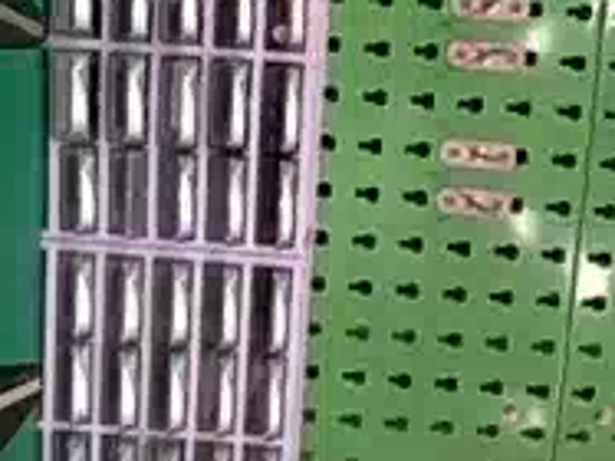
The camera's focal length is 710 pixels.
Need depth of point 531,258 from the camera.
~0.710 meters

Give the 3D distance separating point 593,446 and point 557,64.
~0.399 meters

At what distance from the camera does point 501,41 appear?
~0.679 meters

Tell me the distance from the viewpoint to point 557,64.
~0.676 meters

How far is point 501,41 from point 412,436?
~0.416 meters

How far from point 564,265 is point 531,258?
~0.034 meters

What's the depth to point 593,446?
~0.738 meters

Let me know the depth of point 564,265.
~0.708 meters

